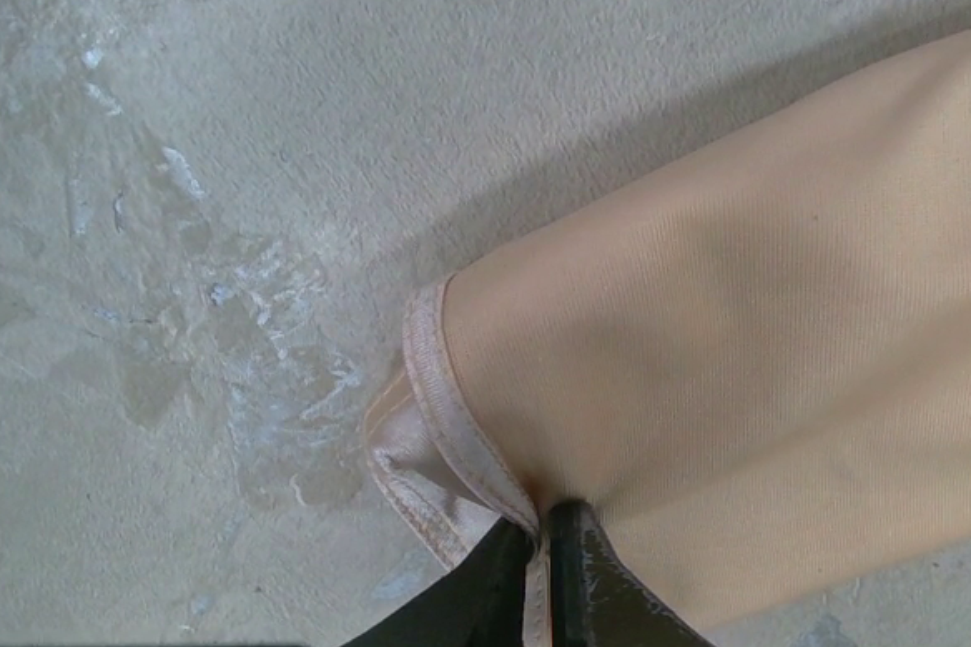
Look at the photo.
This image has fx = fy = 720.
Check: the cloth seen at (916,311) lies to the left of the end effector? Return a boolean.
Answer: False
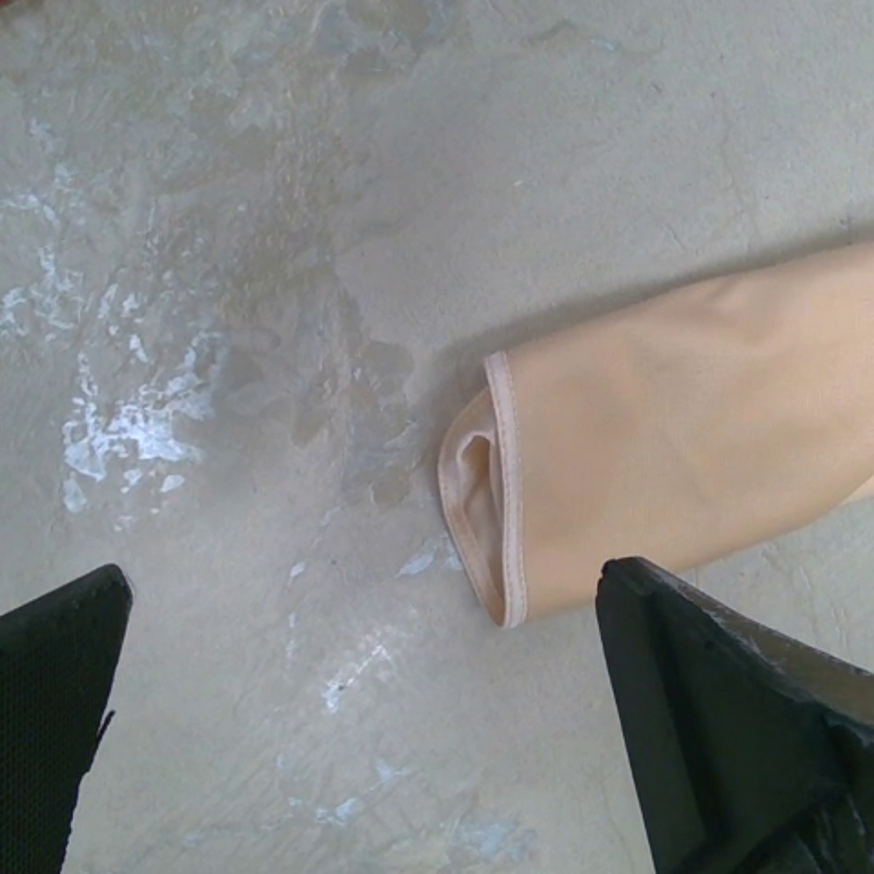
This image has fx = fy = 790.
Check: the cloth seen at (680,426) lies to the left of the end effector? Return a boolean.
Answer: False
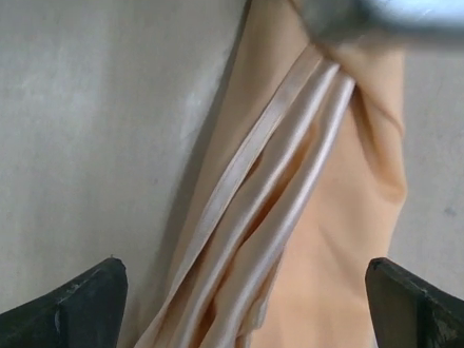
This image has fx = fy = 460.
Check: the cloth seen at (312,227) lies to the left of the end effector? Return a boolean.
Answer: False
